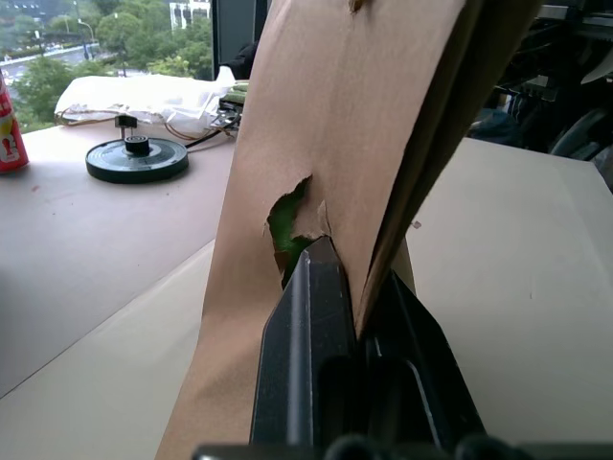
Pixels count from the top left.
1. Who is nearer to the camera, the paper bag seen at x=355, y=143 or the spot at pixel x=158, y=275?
The paper bag seen at x=355, y=143 is nearer.
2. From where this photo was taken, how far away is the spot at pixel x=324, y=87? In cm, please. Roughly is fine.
I'd say 11 centimeters.
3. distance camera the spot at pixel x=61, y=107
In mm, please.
The spot at pixel x=61, y=107 sits about 596 millimeters away.
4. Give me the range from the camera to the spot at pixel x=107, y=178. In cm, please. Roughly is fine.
That's 43 centimeters.
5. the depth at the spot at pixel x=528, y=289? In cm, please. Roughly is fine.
I'd estimate 32 centimeters.
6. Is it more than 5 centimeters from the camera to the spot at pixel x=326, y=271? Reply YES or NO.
YES.
